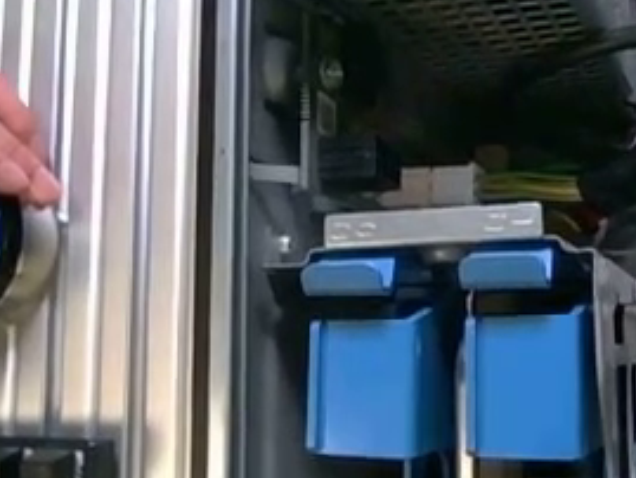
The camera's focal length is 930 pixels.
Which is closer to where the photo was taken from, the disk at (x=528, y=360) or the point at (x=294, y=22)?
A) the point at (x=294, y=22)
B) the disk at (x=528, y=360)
B

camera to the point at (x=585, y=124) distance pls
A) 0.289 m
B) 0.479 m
A

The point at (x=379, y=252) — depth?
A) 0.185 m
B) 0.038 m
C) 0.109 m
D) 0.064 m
A

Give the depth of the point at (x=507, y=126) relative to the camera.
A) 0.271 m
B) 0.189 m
A

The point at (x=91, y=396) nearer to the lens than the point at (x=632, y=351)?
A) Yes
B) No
B

